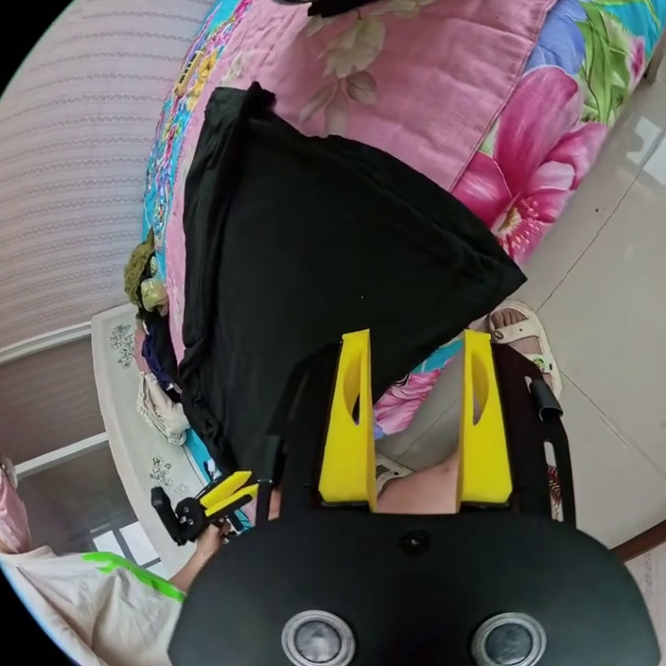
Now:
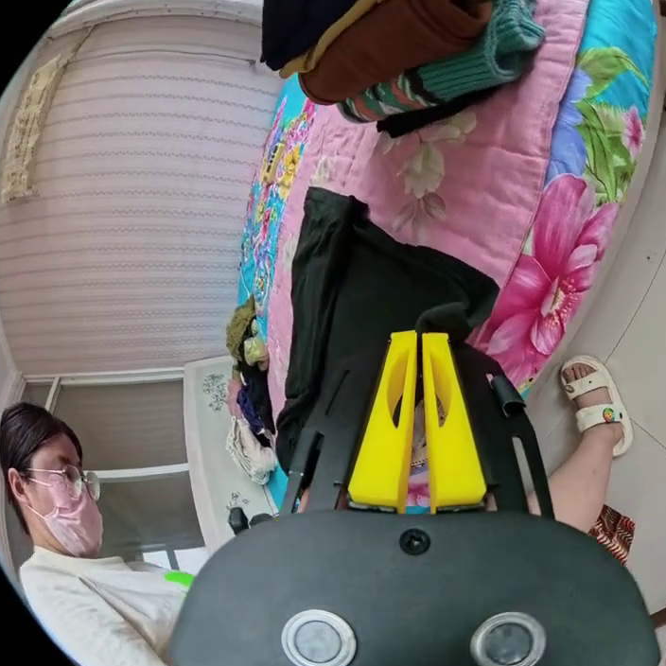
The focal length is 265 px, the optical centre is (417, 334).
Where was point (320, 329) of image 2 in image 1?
[208, 259]
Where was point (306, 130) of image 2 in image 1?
[231, 31]
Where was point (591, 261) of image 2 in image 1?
[566, 186]
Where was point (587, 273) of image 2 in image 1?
[556, 200]
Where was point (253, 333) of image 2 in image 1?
[151, 273]
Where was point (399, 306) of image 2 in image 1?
[300, 218]
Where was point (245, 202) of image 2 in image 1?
[155, 123]
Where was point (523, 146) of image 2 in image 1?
[503, 20]
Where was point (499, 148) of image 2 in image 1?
[467, 21]
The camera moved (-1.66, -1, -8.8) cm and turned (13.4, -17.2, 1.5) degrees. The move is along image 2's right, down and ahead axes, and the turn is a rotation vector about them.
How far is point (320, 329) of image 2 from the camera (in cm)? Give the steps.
Same point in image 1: (208, 259)
Lens distortion: too large to triangulate
Estimated depth ≈ 52.3 cm
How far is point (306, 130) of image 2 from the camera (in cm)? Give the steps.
Same point in image 1: (231, 31)
Lens distortion: too large to triangulate
Estimated depth ≈ 73.4 cm
